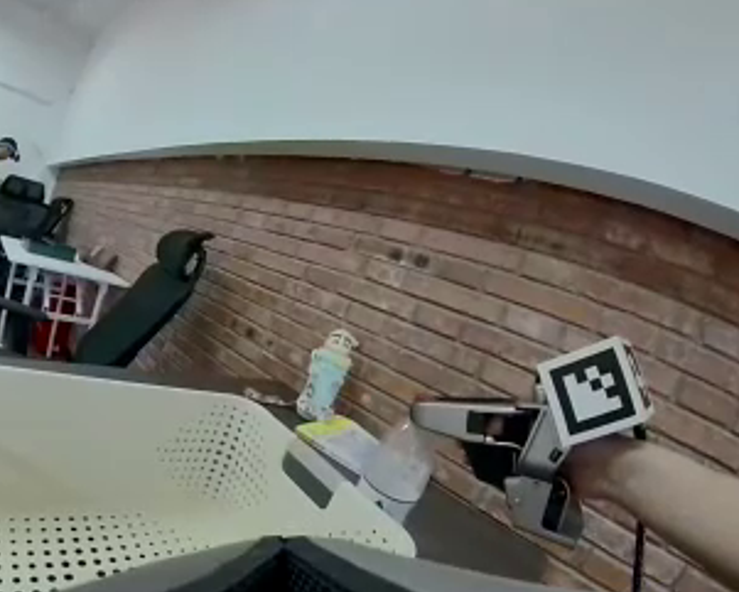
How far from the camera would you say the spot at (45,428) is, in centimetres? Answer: The depth is 22.6 cm.
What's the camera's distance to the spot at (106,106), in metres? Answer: That's 2.256 m.
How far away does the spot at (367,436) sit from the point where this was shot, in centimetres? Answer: It's 84.0 cm away.
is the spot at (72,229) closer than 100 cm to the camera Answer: No
